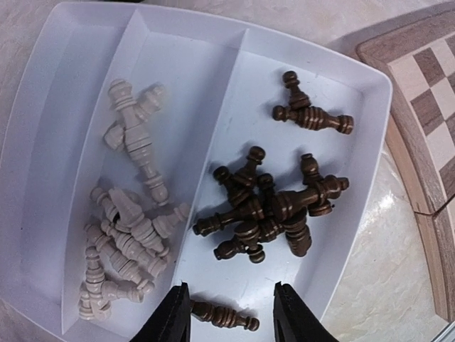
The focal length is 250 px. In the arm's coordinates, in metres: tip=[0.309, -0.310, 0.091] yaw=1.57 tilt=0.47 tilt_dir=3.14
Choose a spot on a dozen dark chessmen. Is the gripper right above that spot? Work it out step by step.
Dozen dark chessmen: pixel (267, 214)
Where the gripper would land: (230, 250)
Error right in the picture: about 0.025 m
Error up in the picture: about 0.024 m
Picture right, in the arm's axes = (cos(yaw), sin(yaw)) = (cos(1.57), sin(1.57)) = (0.001, 1.000)
Picture up, in the arm's axes = (-sin(yaw), cos(yaw)) = (-1.000, 0.001)
Move = error right * picture right + error up * picture up = 0.025 * (0.001, 1.000) + 0.024 * (-1.000, 0.001) = (-0.024, 0.025) m
Goal = tip + move = (0.309, -0.310) + (-0.024, 0.025) = (0.285, -0.285) m
Distance to move = sqrt((-0.024)^2 + 0.025^2) = 0.035 m
Lined up (within 0.02 m)? 0.035 >= 0.02, so no
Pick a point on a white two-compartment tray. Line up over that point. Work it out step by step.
White two-compartment tray: pixel (220, 67)
Where the gripper would land: (230, 250)
Error right in the picture: about -0.004 m
Error up in the picture: about 0.128 m
Picture right, in the arm's axes = (cos(yaw), sin(yaw)) = (cos(1.57), sin(1.57)) = (0.001, 1.000)
Picture up, in the arm's axes = (-sin(yaw), cos(yaw)) = (-1.000, 0.001)
Move = error right * picture right + error up * picture up = -0.004 * (0.001, 1.000) + 0.128 * (-1.000, 0.001) = (-0.128, -0.004) m
Goal = tip + move = (0.309, -0.310) + (-0.128, -0.004) = (0.181, -0.314) m
Distance to move = sqrt((-0.128)^2 + (-0.004)^2) = 0.128 m
Already lined up (within 0.02 m)? 0.128 >= 0.02, so no
